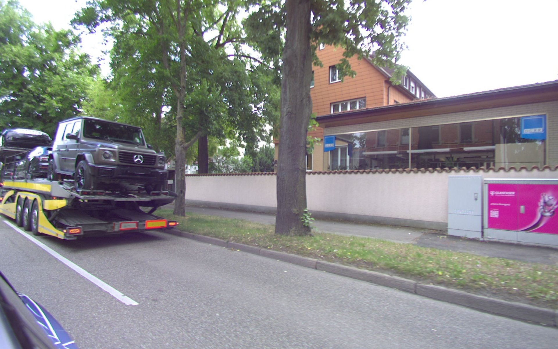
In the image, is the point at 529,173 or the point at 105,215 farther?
the point at 105,215

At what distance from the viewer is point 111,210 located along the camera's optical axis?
8498mm

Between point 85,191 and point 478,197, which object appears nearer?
point 85,191

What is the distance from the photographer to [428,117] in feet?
35.0

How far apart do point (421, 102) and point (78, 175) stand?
1090 cm

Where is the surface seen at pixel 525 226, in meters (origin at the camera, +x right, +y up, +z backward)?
(5.87, -1.22, -6.79)

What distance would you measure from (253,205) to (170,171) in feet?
23.3

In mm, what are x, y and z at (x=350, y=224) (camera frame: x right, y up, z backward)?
(2573, -1668, -9858)

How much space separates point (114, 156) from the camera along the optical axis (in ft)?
19.5

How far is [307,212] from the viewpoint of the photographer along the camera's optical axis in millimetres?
7050

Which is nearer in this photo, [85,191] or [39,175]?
[85,191]

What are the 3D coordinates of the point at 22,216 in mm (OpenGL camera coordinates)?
(-7744, -1278, -8897)

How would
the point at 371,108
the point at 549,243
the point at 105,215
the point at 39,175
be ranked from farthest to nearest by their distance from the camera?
the point at 371,108 > the point at 39,175 > the point at 105,215 > the point at 549,243

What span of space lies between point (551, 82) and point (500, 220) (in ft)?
14.4

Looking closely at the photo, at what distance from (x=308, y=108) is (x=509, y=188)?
5161 mm

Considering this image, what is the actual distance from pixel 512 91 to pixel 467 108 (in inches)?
54.0

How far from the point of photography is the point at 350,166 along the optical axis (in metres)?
16.6

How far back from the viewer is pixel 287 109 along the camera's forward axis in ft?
22.7

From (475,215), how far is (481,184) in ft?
2.61

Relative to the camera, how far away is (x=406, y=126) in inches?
438

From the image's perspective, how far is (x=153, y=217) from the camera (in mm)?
8067

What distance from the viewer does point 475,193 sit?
295 inches

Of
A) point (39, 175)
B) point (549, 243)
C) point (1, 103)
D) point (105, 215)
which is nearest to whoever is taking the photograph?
point (549, 243)
